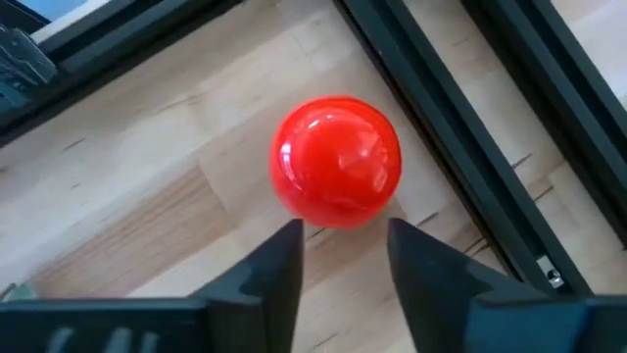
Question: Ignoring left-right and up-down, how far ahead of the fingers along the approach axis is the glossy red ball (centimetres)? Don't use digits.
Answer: Two centimetres

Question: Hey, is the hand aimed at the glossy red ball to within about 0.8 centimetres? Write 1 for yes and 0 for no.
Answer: 0

